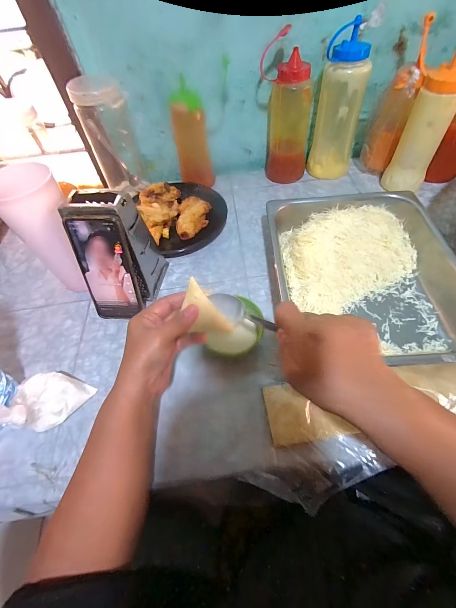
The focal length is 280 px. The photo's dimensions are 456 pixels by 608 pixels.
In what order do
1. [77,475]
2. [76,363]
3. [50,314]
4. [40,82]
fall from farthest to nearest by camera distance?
[40,82] > [50,314] > [76,363] > [77,475]

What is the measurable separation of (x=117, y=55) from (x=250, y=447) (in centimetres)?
66.7

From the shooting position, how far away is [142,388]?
0.30 m

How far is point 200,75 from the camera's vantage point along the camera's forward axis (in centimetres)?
52.6

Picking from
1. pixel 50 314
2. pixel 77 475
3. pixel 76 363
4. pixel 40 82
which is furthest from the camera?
pixel 40 82

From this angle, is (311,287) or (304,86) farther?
(304,86)

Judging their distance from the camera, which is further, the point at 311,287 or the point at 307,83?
the point at 307,83

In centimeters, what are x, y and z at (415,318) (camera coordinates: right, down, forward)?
(28.0, 2.1, 41.4)

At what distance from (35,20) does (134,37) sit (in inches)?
6.15

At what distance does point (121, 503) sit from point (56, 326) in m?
0.30

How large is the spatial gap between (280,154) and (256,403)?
511 mm

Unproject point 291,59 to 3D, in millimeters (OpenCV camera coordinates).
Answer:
(112, -428, 487)

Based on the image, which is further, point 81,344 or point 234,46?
point 234,46

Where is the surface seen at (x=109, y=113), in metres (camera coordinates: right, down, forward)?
(-0.235, -0.376, 0.550)

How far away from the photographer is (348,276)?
43.9cm

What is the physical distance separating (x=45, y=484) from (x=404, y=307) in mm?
538

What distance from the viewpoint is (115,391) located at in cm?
29.7

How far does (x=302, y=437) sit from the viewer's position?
324 millimetres

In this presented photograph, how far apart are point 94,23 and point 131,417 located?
61.0 centimetres

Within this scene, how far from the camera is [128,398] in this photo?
29.3cm

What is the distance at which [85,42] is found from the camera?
1.541ft

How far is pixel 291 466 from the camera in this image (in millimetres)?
311

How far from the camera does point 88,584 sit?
0.24 meters
